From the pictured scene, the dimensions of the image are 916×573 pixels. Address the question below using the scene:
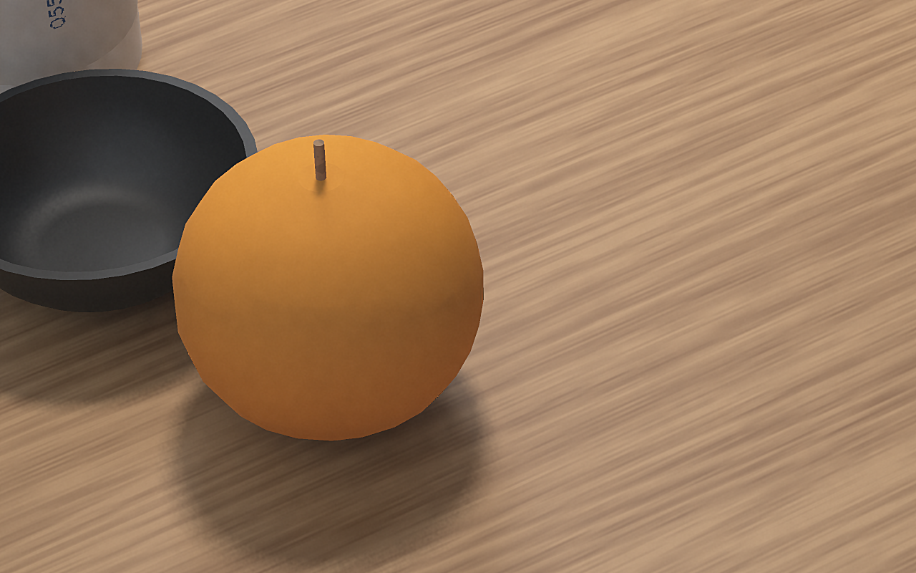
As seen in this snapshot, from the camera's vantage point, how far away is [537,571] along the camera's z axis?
0.690m

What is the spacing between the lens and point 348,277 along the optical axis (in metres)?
0.678

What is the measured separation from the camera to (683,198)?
789mm

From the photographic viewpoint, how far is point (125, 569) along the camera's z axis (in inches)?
27.31

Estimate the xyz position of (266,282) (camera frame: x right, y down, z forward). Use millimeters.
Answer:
(-43, -1, 680)

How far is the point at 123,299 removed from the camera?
0.737m

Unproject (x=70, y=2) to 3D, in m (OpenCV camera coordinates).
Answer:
(-0.103, -0.075, 0.797)

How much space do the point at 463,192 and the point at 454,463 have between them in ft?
0.331

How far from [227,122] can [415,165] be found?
0.084 m

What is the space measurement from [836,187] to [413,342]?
0.513ft

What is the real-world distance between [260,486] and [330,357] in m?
0.048

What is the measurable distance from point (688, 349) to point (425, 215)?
0.294ft

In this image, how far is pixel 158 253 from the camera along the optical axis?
0.771 meters

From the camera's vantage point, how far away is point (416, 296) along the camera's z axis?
2.246 feet

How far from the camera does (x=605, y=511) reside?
0.704m

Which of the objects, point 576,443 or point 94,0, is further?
point 94,0

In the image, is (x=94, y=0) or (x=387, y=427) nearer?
(x=387, y=427)

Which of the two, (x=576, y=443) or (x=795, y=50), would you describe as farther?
(x=795, y=50)

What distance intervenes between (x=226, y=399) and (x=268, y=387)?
1.8cm

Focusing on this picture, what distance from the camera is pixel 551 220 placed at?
78.3 centimetres

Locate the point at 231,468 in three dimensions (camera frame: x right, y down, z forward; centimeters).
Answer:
(-5.4, 4.3, 71.8)
